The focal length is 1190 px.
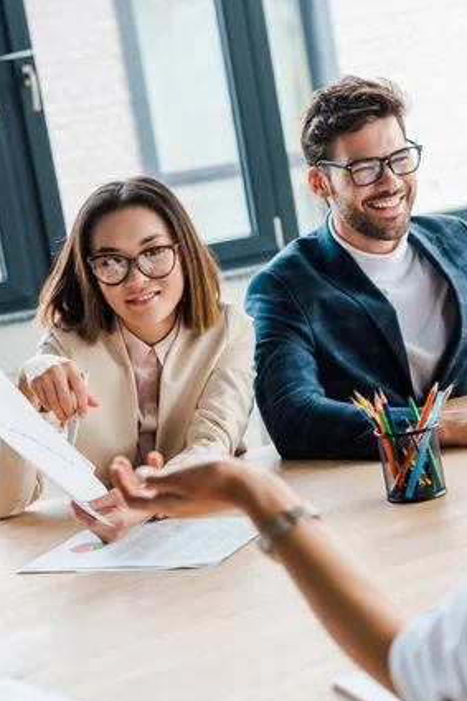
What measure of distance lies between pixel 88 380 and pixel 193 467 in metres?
1.08

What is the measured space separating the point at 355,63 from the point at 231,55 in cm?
42

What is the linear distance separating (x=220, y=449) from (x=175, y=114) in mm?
1703

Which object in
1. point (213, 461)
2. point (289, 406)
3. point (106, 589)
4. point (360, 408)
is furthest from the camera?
point (289, 406)

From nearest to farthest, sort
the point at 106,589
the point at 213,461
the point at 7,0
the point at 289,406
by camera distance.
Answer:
the point at 213,461
the point at 106,589
the point at 289,406
the point at 7,0

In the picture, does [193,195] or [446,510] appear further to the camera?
[193,195]

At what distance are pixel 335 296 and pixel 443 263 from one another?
258 mm

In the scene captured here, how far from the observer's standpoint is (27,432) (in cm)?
154

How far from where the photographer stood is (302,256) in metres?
2.33

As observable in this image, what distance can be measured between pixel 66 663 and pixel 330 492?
0.63 meters

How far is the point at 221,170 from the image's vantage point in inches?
136

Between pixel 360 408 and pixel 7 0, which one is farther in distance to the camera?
pixel 7 0

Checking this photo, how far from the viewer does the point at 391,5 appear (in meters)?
3.62

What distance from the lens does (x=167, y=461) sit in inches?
80.1

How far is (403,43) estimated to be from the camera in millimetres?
3644

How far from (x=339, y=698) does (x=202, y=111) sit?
2.65 meters

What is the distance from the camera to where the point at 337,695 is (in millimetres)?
988

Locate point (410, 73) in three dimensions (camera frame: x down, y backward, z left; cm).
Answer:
(-85, -366, -54)

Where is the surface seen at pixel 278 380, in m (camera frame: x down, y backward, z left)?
(0.05, -2.11, -0.08)

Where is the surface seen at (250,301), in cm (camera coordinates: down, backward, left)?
(-9, -228, -3)

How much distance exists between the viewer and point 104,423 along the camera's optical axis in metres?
2.04

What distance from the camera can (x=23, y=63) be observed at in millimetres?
3165

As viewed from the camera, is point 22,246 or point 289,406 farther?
point 22,246
